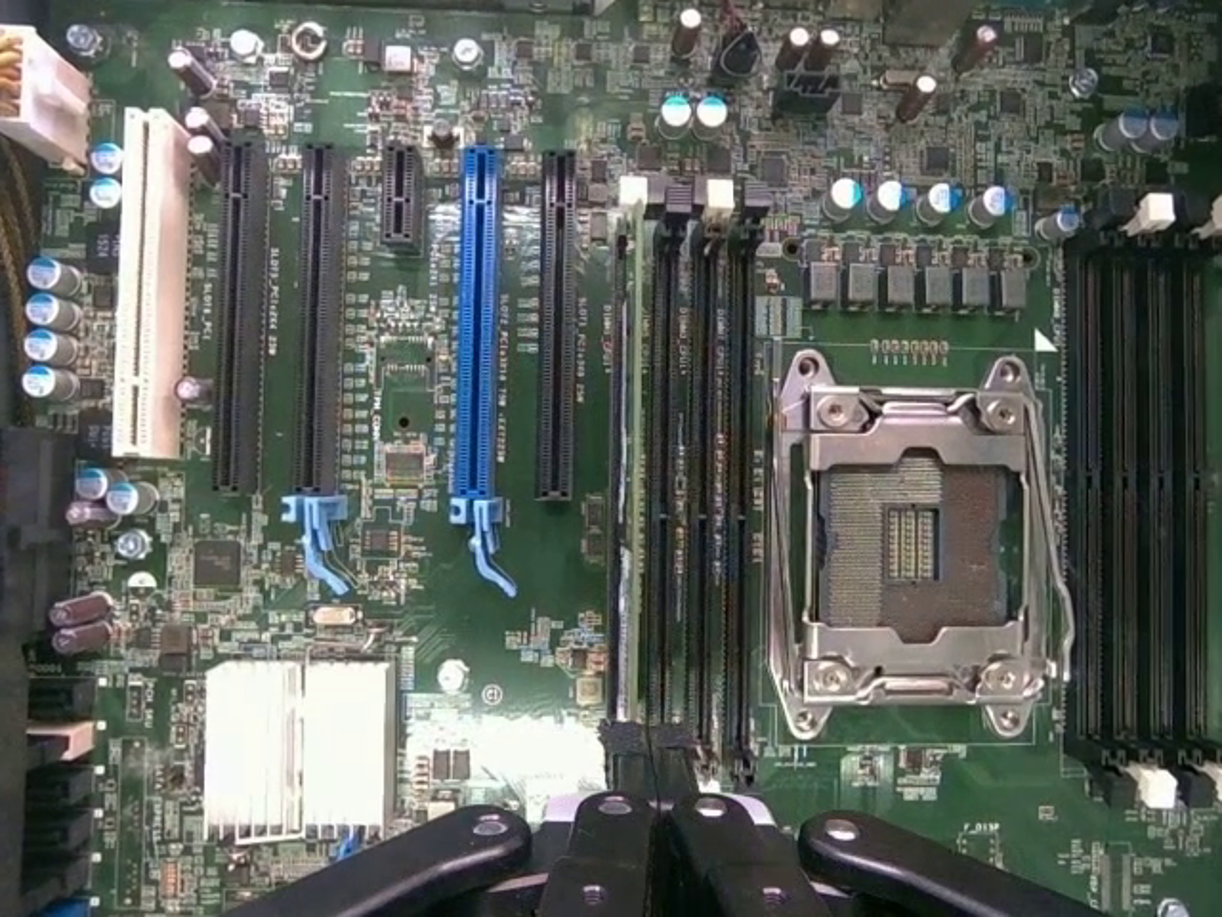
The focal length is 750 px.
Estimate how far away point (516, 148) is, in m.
0.201
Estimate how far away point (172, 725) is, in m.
0.192
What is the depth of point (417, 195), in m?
0.194
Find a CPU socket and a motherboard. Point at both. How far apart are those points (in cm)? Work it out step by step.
CPU socket: at (913, 568), depth ≈ 19.9 cm
Motherboard: at (527, 377), depth ≈ 19.9 cm
Gap in the image plane ≈ 11.4 cm
Depth gap = 19.9 − 19.9 = 0.0 cm
Straight-line distance = √(gap in the image plane² + depth gap²) = √(11.4² + 0.0²) = 11.4 cm
